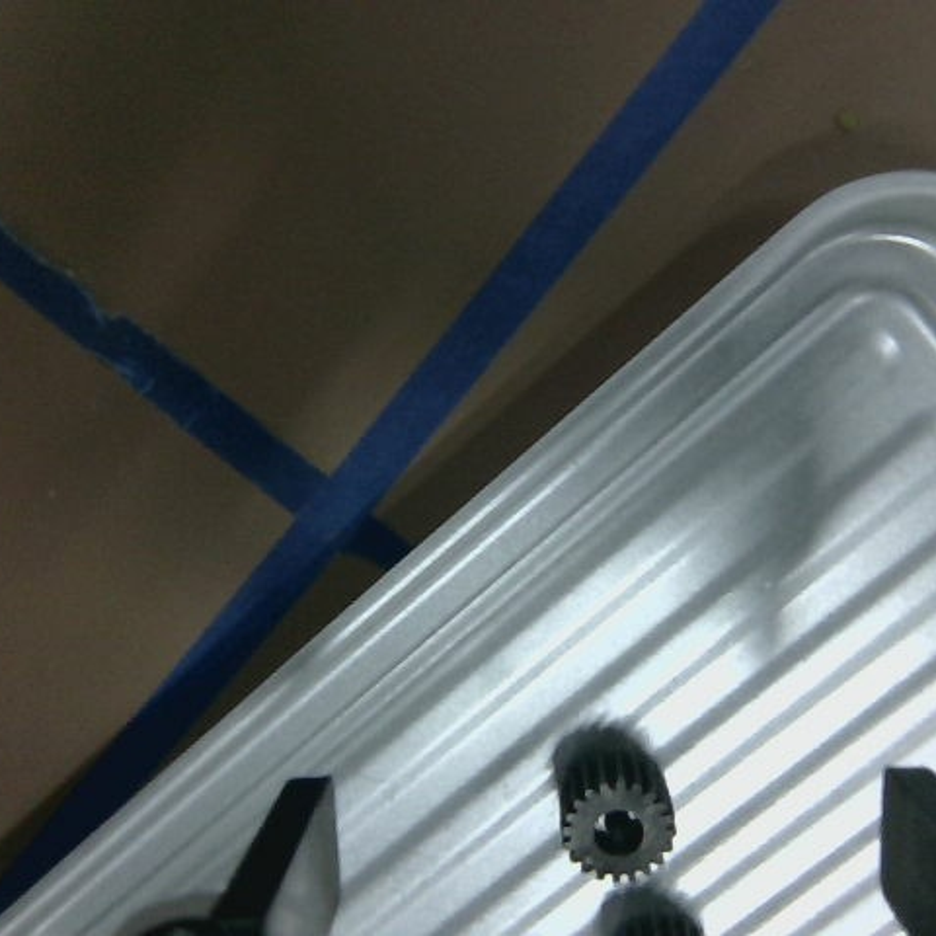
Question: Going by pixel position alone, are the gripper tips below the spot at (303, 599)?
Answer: yes

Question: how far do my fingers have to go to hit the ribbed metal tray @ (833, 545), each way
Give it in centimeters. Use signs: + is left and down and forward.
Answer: [-4.4, -4.2, 1.5]

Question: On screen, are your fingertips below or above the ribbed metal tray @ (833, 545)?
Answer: below

